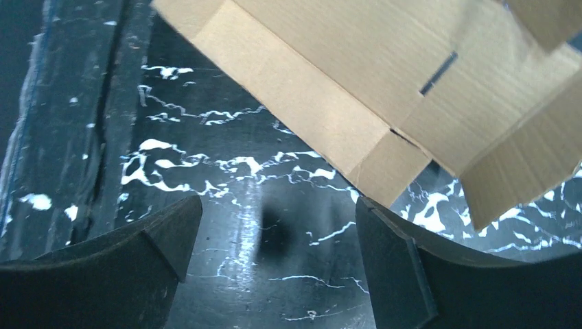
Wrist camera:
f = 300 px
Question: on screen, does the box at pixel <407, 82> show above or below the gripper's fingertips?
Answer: above

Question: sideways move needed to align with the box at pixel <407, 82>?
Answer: 0.087m to the right

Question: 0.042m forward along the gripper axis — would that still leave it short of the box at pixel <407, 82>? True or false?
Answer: true

